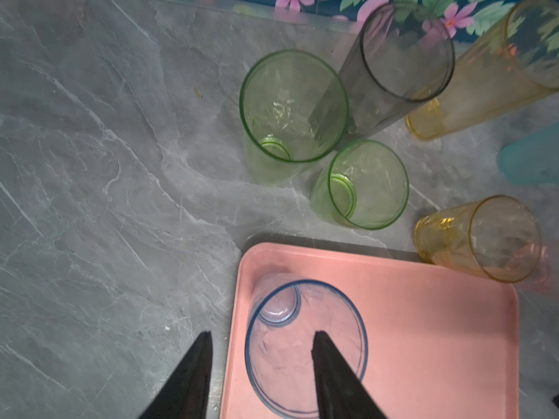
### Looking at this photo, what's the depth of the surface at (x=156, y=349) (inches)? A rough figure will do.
10in.

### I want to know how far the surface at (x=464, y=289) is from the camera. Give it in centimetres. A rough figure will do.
34cm.

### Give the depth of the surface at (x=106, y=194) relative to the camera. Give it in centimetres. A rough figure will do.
27cm.

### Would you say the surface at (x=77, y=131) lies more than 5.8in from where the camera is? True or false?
True.

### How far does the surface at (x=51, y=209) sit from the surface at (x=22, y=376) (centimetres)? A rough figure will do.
18cm.

